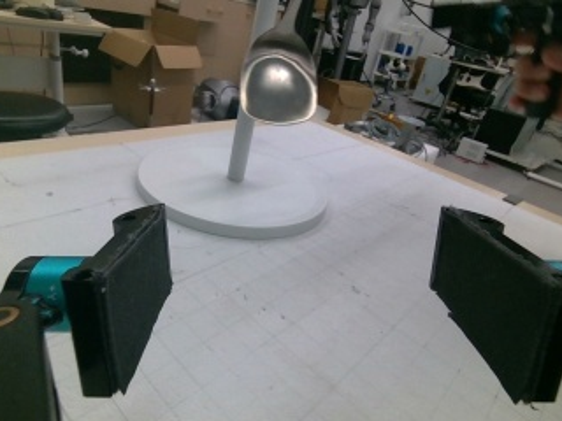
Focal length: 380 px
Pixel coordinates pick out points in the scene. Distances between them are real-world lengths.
Euclidean point (218, 109)–point (459, 100) - 2.4 metres.
point (211, 113) camera depth - 2.6 metres.
Distance (point (317, 276), point (122, 25)) - 2.8 metres.
point (453, 106) z distance from camera - 3.6 metres.
point (459, 100) depth estimate - 3.6 metres.
direct distance point (211, 113)–point (150, 142) - 2.2 metres.
camera range to point (150, 142) - 0.5 metres.
estimated depth of point (317, 276) - 0.3 metres.
